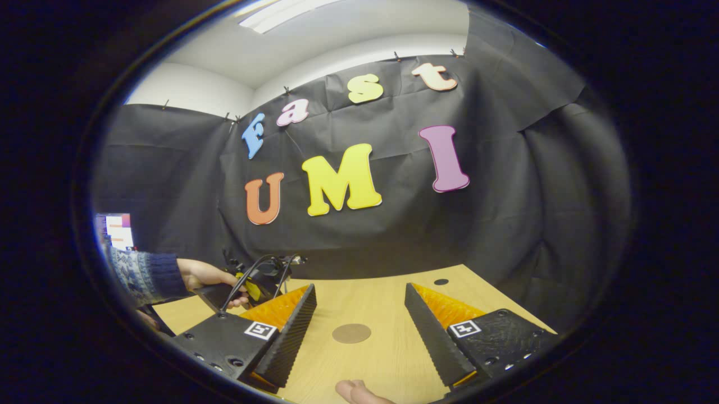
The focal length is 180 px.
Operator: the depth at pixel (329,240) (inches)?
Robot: 31.1
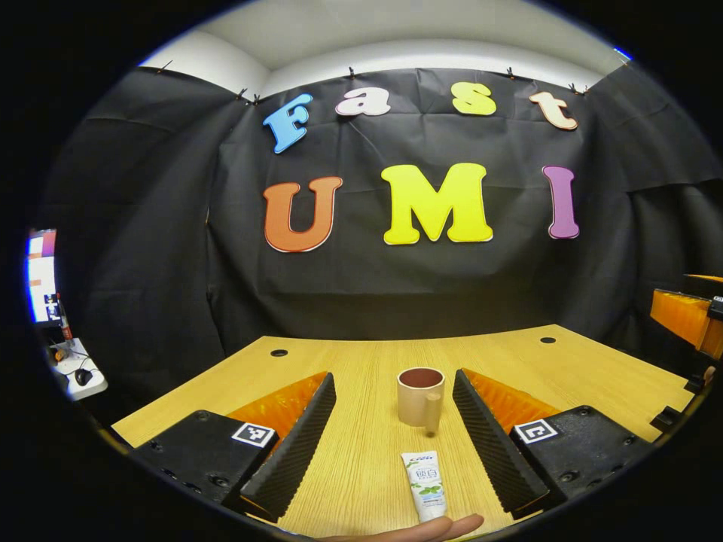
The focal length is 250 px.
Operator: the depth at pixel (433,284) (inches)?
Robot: 26.3
